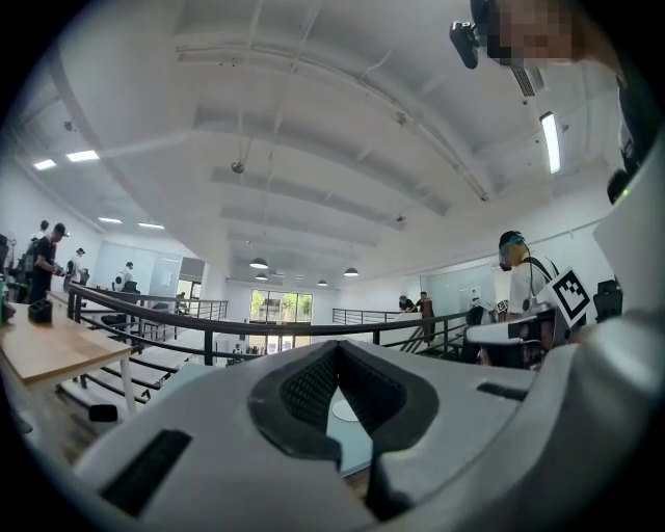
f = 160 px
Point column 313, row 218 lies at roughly 4.86 meters from the camera.
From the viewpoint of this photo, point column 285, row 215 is 4.72 meters away.
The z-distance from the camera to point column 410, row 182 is 3.04 meters.
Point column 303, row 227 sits 5.17 meters from the camera.
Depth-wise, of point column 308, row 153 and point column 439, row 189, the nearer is point column 308, row 153.
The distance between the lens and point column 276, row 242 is 5.92 meters.
